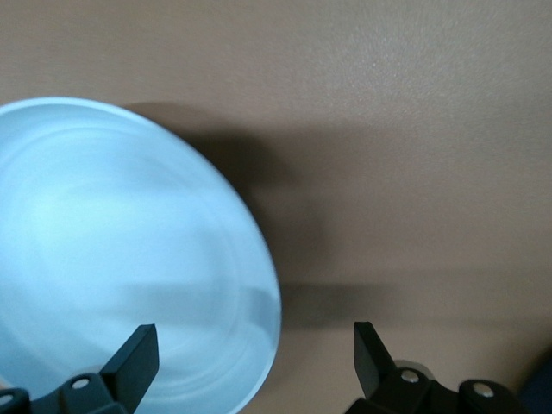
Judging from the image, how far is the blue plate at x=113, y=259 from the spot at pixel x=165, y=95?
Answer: 4 inches
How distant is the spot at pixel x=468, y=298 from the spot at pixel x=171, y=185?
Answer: 7 inches
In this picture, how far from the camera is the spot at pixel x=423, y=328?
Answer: 7 inches
